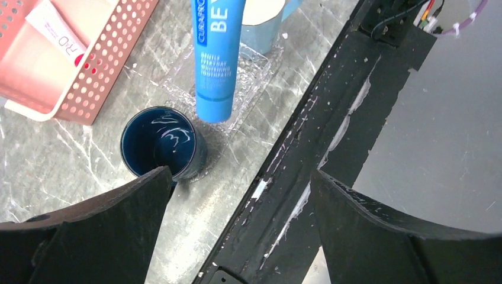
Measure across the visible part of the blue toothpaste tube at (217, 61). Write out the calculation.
Actual size ~ 2.8 cm
Endpoints: (195, 61), (237, 61)
Size in pixels = 237 - 195 = 42 px
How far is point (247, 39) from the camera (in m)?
0.317
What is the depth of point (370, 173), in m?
0.363
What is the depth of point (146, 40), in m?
0.411
